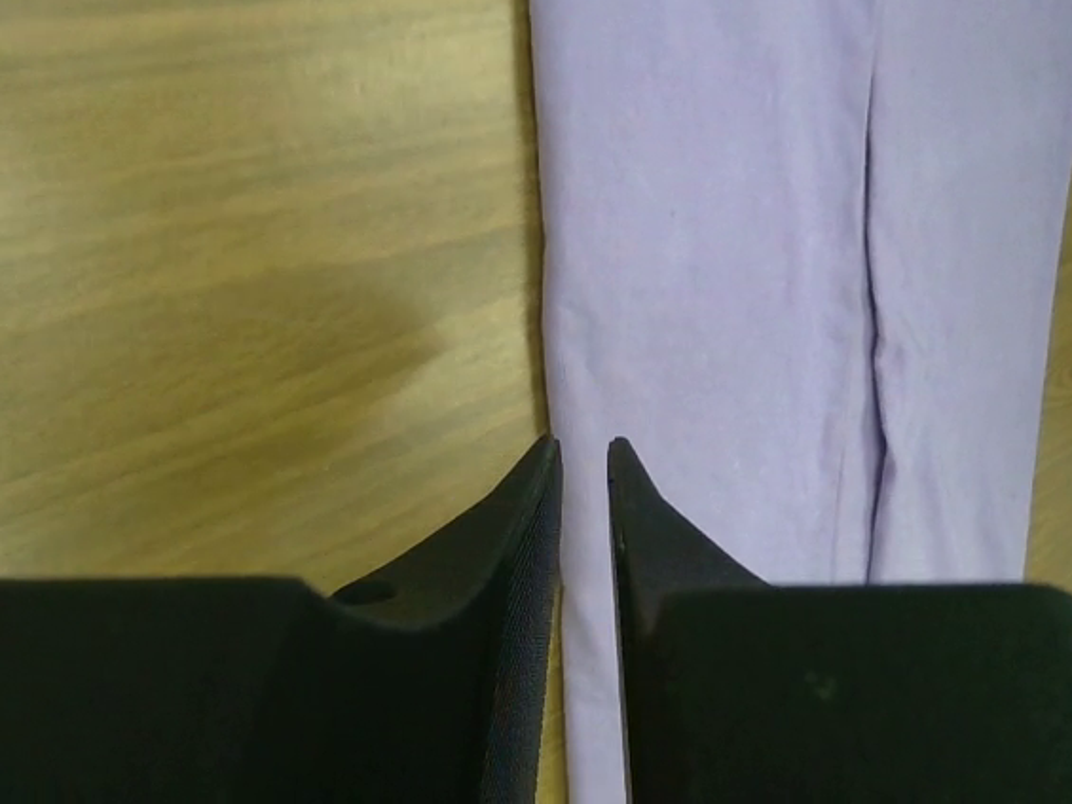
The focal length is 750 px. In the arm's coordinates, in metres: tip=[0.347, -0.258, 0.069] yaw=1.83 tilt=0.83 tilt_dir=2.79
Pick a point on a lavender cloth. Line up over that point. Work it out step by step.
Lavender cloth: pixel (786, 103)
Spot straight below the gripper: (480, 393)
Offset right in the picture ≈ 0.096 m
Offset up in the picture ≈ 0.076 m
Picture right, in the arm's axes = (cos(yaw), sin(yaw)) = (cos(1.83), sin(1.83)) = (-0.256, 0.967)
Picture up, in the arm's axes = (-sin(yaw), cos(yaw)) = (-0.967, -0.256)
Move = offset right * picture right + offset up * picture up = 0.096 * (-0.256, 0.967) + 0.076 * (-0.967, -0.256) = (-0.098, 0.073) m
Target = tip + move = (0.347, -0.258) + (-0.098, 0.073) = (0.249, -0.185) m
Length of the move = sqrt((-0.098)^2 + 0.073^2) = 0.122 m
Lined up to begin with (within 0.02 m)? 0.122 >= 0.02, so no
